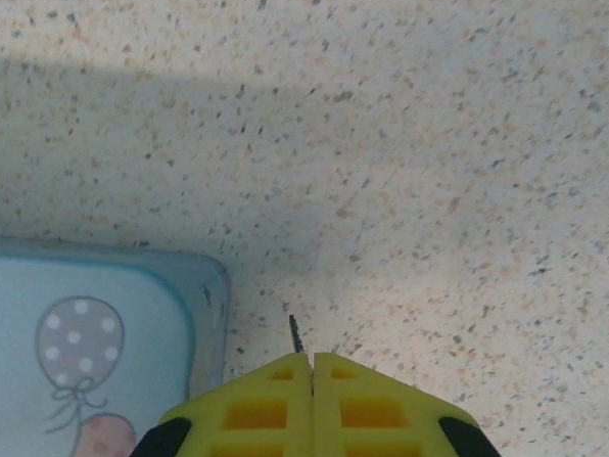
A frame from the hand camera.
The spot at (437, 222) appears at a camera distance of 154 mm.
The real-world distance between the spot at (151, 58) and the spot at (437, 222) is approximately 124 mm.
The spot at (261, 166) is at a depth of 150 mm.
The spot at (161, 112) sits 148 mm from the camera.
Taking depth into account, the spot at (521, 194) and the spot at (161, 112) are 142 mm apart.
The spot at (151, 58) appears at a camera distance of 147 mm.
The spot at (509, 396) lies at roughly 155 mm from the camera.
